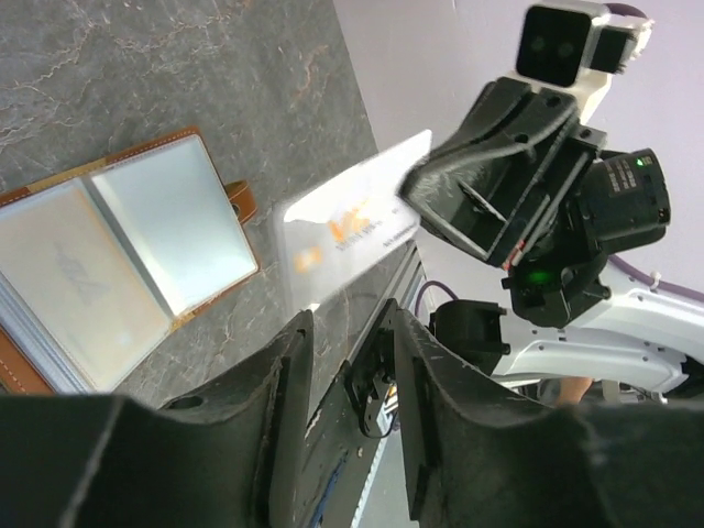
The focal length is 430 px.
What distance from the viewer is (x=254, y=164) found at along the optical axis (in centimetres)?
37.6

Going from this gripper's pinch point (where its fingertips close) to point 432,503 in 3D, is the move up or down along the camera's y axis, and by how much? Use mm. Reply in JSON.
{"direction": "down", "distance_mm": 27}

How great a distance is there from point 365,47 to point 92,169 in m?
0.557

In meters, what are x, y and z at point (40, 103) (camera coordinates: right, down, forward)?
(-0.159, -0.081, 0.213)

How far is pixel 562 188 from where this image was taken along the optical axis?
0.247 metres

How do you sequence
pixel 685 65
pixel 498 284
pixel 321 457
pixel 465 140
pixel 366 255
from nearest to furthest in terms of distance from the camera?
pixel 366 255 < pixel 465 140 < pixel 321 457 < pixel 685 65 < pixel 498 284

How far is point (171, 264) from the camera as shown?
9.98 inches

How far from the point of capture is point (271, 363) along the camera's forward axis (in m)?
0.095

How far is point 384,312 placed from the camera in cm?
58.1

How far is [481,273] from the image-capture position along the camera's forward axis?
31.40 inches

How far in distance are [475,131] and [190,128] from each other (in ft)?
0.663

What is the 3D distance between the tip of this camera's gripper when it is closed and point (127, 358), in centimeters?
13.9

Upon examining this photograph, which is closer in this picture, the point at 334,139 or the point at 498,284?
the point at 334,139

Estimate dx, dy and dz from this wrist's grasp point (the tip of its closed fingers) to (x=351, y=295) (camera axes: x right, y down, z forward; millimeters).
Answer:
(-6, 16, 362)

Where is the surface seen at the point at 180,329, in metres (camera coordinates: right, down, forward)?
(-0.112, 0.040, 0.271)

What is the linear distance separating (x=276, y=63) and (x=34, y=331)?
0.359 meters

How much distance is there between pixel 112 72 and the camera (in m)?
0.256

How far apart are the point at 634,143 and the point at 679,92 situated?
8.1cm

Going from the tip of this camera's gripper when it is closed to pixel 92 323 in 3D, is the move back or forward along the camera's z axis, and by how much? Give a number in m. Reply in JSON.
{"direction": "forward", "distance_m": 0.056}

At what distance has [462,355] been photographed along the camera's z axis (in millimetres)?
459

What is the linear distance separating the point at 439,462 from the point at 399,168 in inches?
4.95

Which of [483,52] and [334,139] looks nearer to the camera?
[334,139]

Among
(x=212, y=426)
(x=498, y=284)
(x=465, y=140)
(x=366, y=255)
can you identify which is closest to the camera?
(x=212, y=426)

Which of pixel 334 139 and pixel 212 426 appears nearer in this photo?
pixel 212 426

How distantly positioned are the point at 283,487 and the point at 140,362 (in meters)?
0.163

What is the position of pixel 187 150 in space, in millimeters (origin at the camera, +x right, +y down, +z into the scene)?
(-98, -66, 247)

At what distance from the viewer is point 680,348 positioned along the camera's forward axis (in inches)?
16.11
